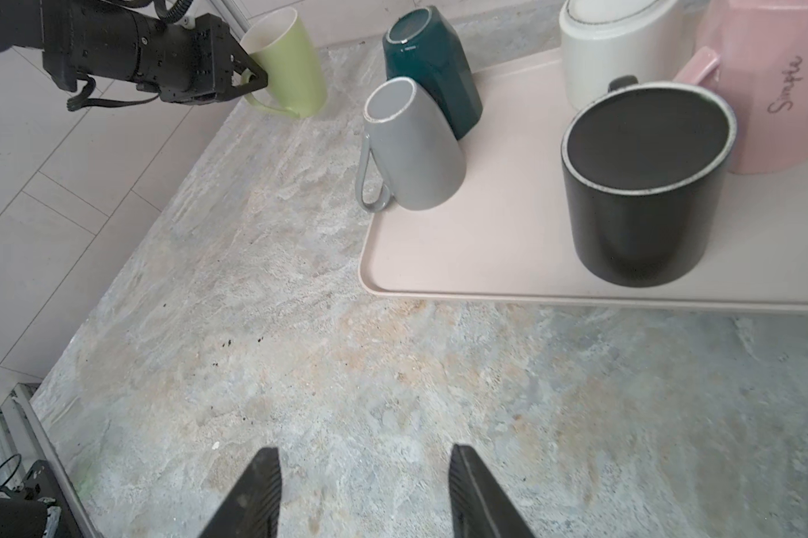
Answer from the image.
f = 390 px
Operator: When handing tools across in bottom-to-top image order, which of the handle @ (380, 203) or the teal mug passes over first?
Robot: The handle
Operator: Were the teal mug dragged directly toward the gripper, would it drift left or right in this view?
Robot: Left
